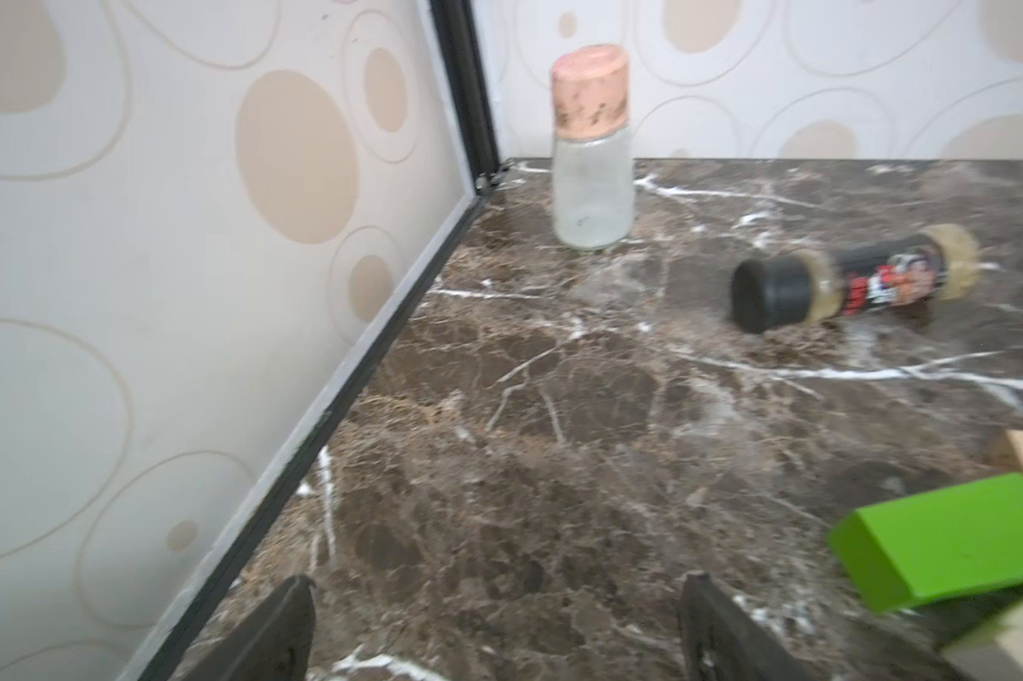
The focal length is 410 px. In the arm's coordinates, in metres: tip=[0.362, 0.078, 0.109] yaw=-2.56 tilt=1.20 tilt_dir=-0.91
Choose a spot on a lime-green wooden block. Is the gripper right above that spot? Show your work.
Lime-green wooden block: pixel (960, 546)
Where the gripper would land: (541, 667)
Error right in the image ≈ 0.151 m
Error up in the image ≈ 0.025 m
Image right, in the arm's axes = (cos(yaw), sin(yaw)) = (cos(-2.56), sin(-2.56)) = (-0.836, -0.549)
Image up, in the arm's axes = (-sin(yaw), cos(yaw)) = (0.549, -0.836)
Move = error right × image right + error up × image up = 0.151 × (-0.836, -0.549) + 0.025 × (0.549, -0.836) = (-0.113, -0.104) m
Goal = tip + move = (0.362, 0.078) + (-0.113, -0.104) = (0.249, -0.026) m
Length of the move = √((-0.113)² + (-0.104)²) = 0.154 m
Lined up (within 0.02 m)? 0.154 ≥ 0.02, so no
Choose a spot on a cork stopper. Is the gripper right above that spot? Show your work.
Cork stopper: pixel (591, 98)
Where the gripper would land: (541, 667)
Error right in the image ≈ 0.062 m
Error up in the image ≈ 0.255 m
Image right, in the arm's axes = (cos(yaw), sin(yaw)) = (cos(-2.56), sin(-2.56)) = (-0.836, -0.549)
Image up, in the arm's axes = (-sin(yaw), cos(yaw)) = (0.549, -0.836)
Move = error right × image right + error up × image up = 0.062 × (-0.836, -0.549) + 0.255 × (0.549, -0.836) = (0.088, -0.247) m
Goal = tip + move = (0.362, 0.078) + (0.088, -0.247) = (0.450, -0.169) m
Length of the move = √(0.088² + (-0.247)²) = 0.262 m
Lined up (within 0.02 m)? 0.262 ≥ 0.02, so no
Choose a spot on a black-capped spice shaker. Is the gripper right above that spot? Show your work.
Black-capped spice shaker: pixel (853, 286)
Where the gripper would land: (541, 667)
Error right in the image ≈ 0.179 m
Error up in the image ≈ 0.147 m
Image right, in the arm's axes = (cos(yaw), sin(yaw)) = (cos(-2.56), sin(-2.56)) = (-0.836, -0.549)
Image up, in the arm's axes = (-sin(yaw), cos(yaw)) = (0.549, -0.836)
Move = error right × image right + error up × image up = 0.179 × (-0.836, -0.549) + 0.147 × (0.549, -0.836) = (-0.069, -0.221) m
Goal = tip + move = (0.362, 0.078) + (-0.069, -0.221) = (0.293, -0.143) m
Length of the move = √((-0.069)² + (-0.221)²) = 0.232 m
Lined up (within 0.02 m)? 0.232 ≥ 0.02, so no
